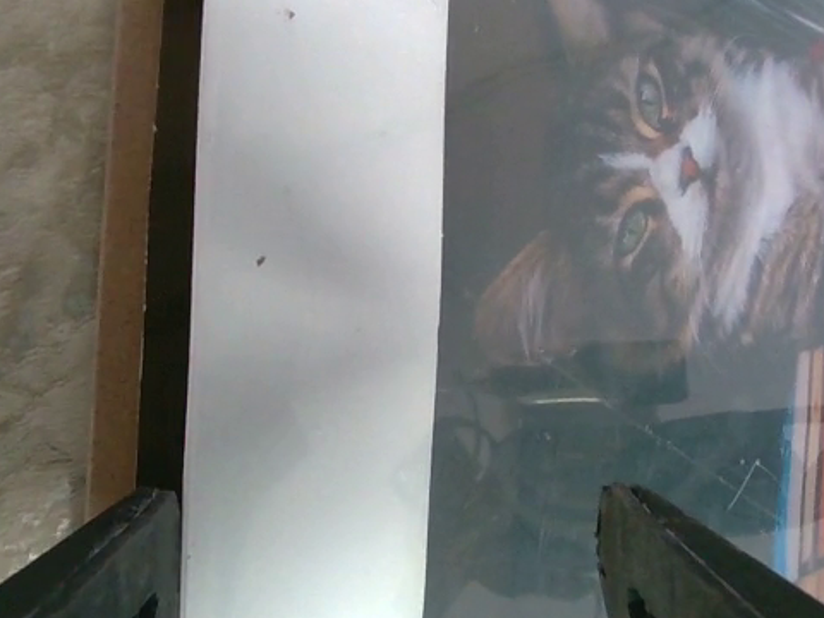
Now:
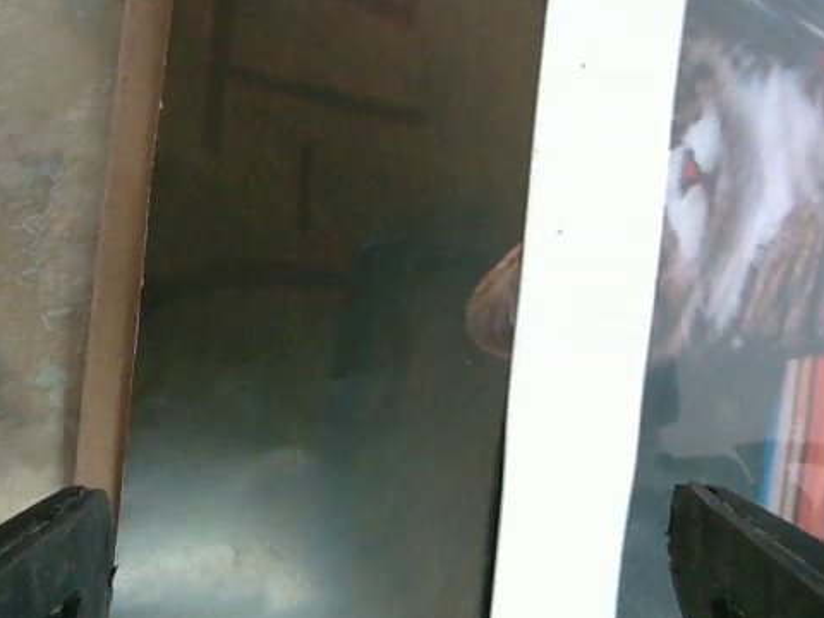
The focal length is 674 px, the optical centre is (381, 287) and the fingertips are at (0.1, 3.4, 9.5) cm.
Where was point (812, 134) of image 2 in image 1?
[809, 125]
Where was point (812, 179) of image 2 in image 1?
[812, 170]
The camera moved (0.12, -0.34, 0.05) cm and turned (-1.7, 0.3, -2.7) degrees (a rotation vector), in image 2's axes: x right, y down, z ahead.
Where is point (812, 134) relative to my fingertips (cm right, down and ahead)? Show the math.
Match in image 1: (809, 125)
Lens distortion: small
Without the rotation = (809, 125) rotated by (1.7, -0.3, 2.7) degrees = (815, 125)
Disparity in y = 125 − 134 = -9 px, too small to triangulate
Depth by eye ≈ 22.4 cm
Right of the camera ≈ 14.5 cm
Down from the camera ≈ -5.1 cm
Offset = (right, down, depth) − fingertips = (14.5, -5.1, 22.4) − (0.1, 3.4, 9.5) = (14.4, -8.5, 12.9) cm
Between the fingers? no
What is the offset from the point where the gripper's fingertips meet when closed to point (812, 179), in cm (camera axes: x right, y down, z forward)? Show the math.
Match in image 1: (812, 170)
Lens distortion: small
Without the rotation = (812, 170) rotated by (1.7, -0.3, 2.7) degrees = (815, 170)
Disparity in y = 170 − 179 = -9 px, too small to triangulate
Depth by eye ≈ 22.7 cm
Right of the camera ≈ 14.7 cm
Down from the camera ≈ -3.7 cm
Offset = (right, down, depth) − fingertips = (14.7, -3.7, 22.7) − (0.1, 3.4, 9.5) = (14.6, -7.1, 13.2) cm
Between the fingers? no
